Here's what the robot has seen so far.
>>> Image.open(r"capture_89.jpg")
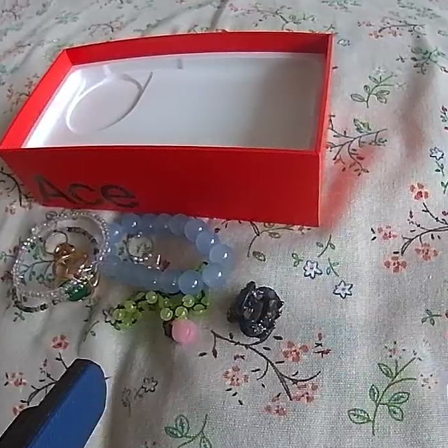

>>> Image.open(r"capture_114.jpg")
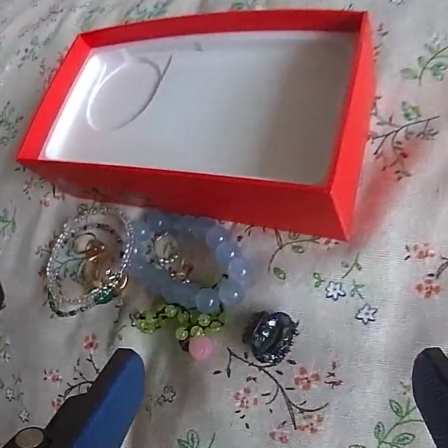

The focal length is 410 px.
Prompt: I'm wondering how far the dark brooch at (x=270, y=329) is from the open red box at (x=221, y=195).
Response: ~6.1 centimeters

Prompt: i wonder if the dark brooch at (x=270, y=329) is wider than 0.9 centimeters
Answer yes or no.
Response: yes

